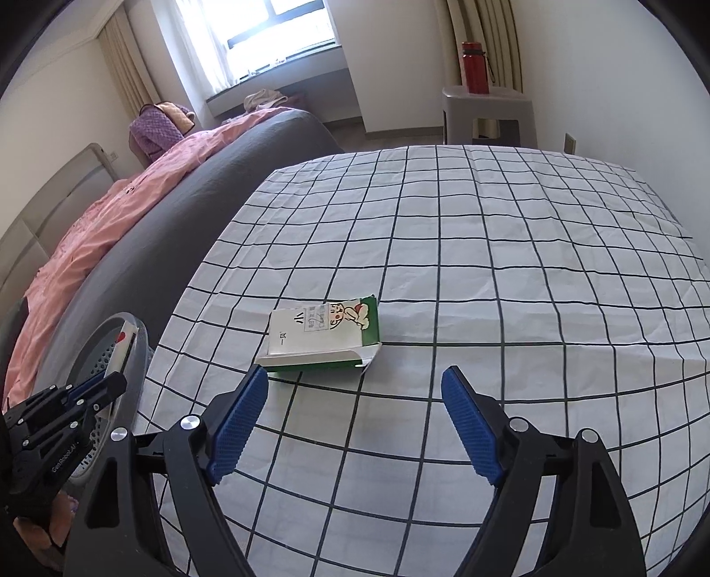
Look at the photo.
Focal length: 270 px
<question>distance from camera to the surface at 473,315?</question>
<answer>0.179 m</answer>
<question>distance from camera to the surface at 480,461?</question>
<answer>0.068 m</answer>
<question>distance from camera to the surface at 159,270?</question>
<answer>0.454 m</answer>
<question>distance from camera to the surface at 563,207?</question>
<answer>0.236 m</answer>
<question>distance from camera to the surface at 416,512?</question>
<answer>0.114 m</answer>
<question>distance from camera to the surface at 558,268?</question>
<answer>0.188 m</answer>
